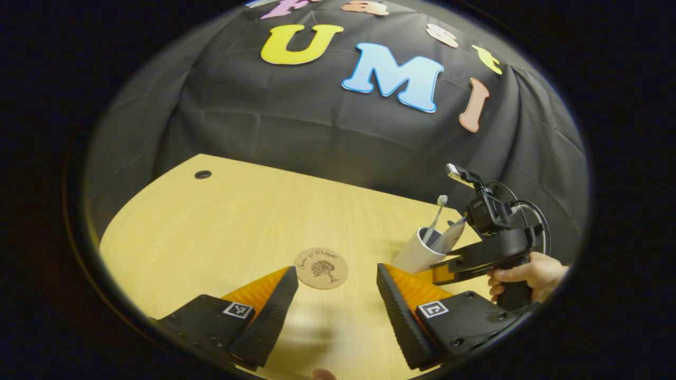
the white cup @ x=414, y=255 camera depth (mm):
268
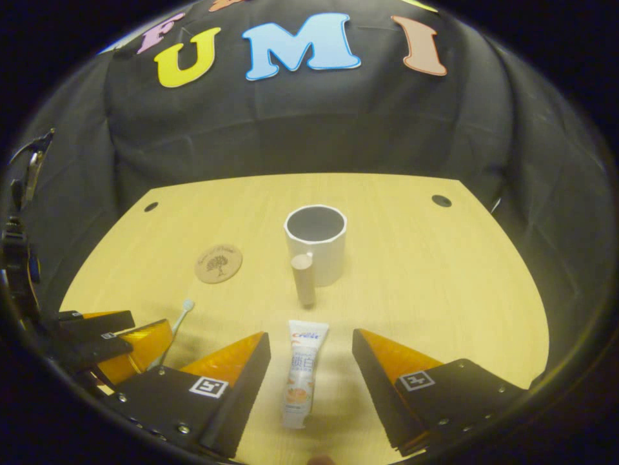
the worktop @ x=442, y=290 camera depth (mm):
248
